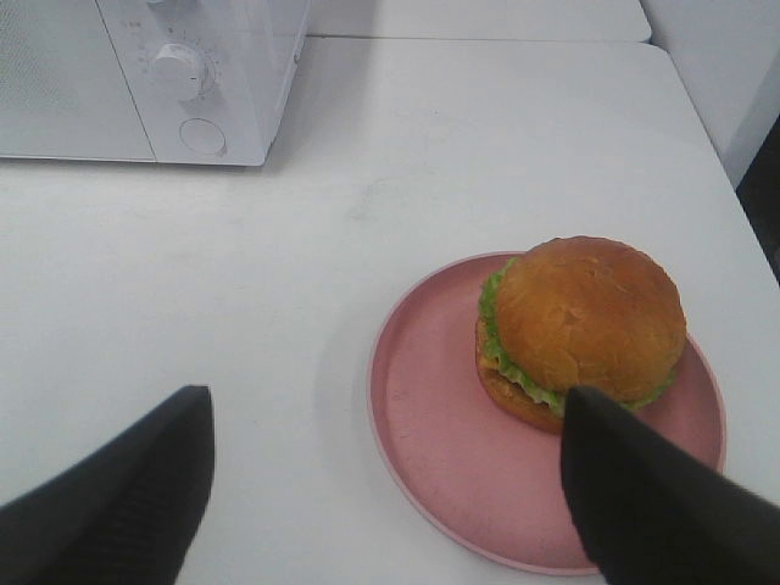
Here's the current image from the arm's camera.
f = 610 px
how far is the burger in front of gripper along the direction its pointing -> Along the tool axis, the burger sits beyond the tool tip by 186 millimetres.
How much space is there between your fingertips and the pink plate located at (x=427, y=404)? -> The distance separating the pink plate from the fingertips is 273 millimetres.
In this wrist-cam shot, is the burger on the left or the right side of the fingers? -> To line up with the burger, the gripper must shift right.
